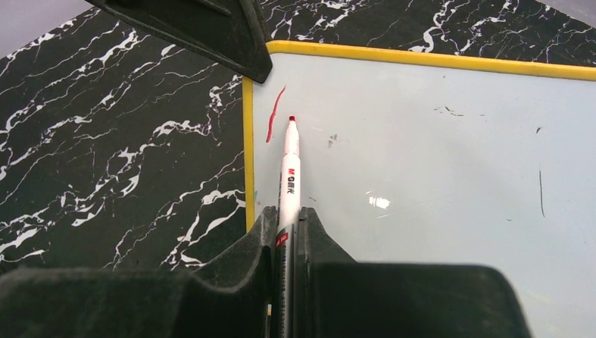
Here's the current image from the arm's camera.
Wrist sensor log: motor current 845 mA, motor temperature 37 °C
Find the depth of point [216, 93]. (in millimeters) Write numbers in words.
four hundred millimetres
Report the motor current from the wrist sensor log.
The motor current is 845 mA.
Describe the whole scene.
A black gripper holds a white and red marker upright in front of a whiteboard with a yellow border. The board has a red stroke and a few small dark marks on it. Around the board is a black surface with white marble-like veins.
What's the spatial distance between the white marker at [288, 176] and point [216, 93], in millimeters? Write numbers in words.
two hundred eighty millimetres
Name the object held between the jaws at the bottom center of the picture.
It is a white marker with a red tip.
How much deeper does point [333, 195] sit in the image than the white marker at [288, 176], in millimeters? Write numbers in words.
fifty-one millimetres
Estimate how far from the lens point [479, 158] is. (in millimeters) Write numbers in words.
one hundred eighty-one millimetres
